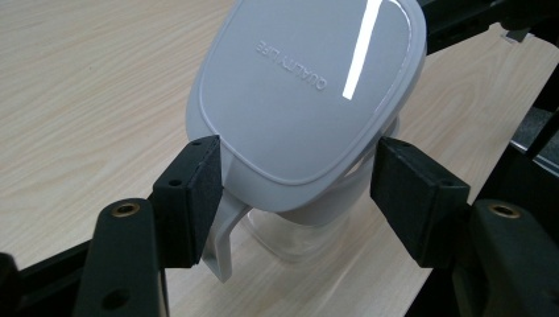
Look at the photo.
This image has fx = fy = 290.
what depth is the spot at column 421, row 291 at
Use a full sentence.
The distance from the camera to the spot at column 421, row 291 is 19.1 cm.
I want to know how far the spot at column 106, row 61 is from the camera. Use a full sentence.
The distance between the camera and the spot at column 106, row 61 comes out to 31.0 cm.
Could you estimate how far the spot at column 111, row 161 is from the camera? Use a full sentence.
The spot at column 111, row 161 is at a depth of 23.5 cm.
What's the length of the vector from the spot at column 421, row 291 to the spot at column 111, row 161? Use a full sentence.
Measured in 3D, the distance from the spot at column 421, row 291 to the spot at column 111, row 161 is 25.3 cm.
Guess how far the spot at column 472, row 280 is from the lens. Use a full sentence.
Measured from the camera, the spot at column 472, row 280 is 6.6 cm away.
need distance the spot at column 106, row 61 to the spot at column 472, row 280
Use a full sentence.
The straight-line distance between the spot at column 106, row 61 and the spot at column 472, row 280 is 36.4 cm.
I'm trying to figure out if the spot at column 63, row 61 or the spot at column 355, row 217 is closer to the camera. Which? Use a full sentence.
Of the spot at column 63, row 61 and the spot at column 355, row 217, the shallower in depth is the spot at column 355, row 217.
